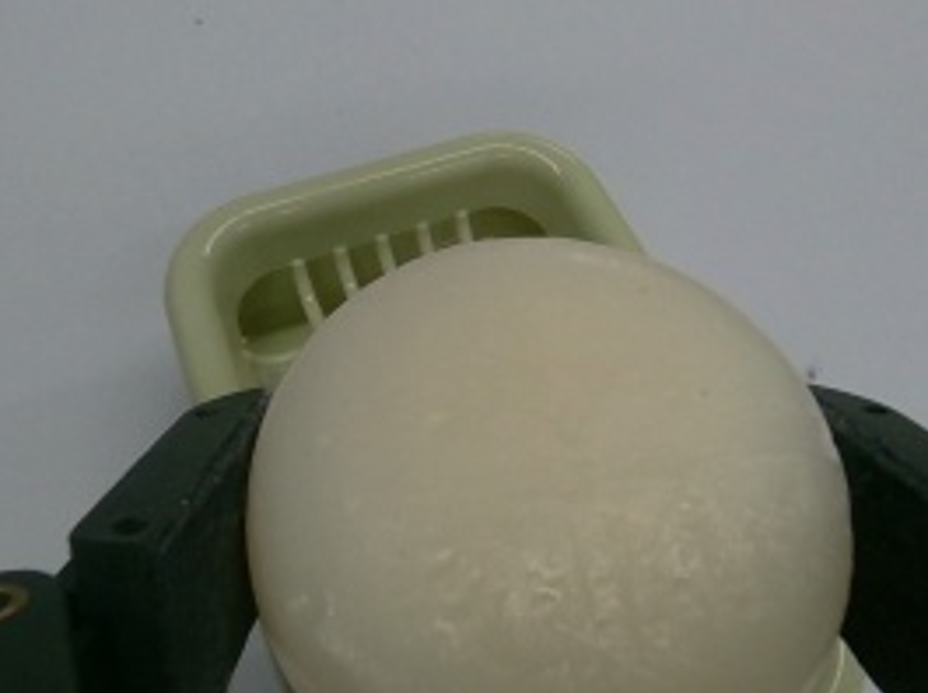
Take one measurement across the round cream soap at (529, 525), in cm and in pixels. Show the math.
True size ≈ 6.0 cm
Edges: (250, 525), (849, 525)
Size in pixels = 849 - 250 = 599 px
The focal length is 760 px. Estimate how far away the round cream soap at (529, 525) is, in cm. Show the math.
Distance = focal length · true size / size in pixels = 760 · 6.0 / 599 = 7.6 cm
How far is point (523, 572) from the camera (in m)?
0.07
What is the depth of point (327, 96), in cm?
19.6
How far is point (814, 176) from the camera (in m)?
0.20
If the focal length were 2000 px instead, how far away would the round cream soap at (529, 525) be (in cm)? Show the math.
Distance = focal length · true size / size in pixels = 2000 · 6.0 / 599 = 20.0 cm
